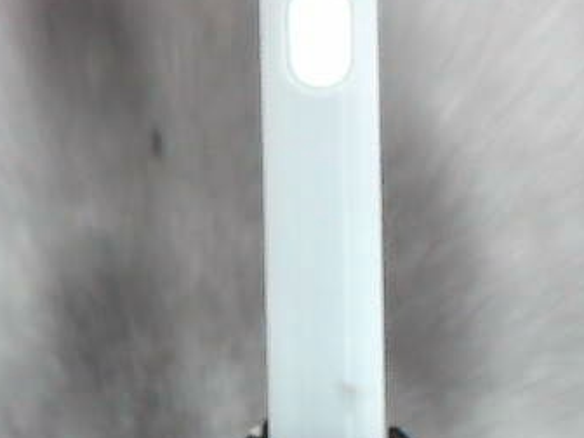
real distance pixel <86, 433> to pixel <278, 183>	7.9 cm
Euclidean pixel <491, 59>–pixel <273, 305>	9.2 cm
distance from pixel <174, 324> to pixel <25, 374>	3.2 cm
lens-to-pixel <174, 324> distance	16.7 cm
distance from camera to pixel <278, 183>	11.8 cm
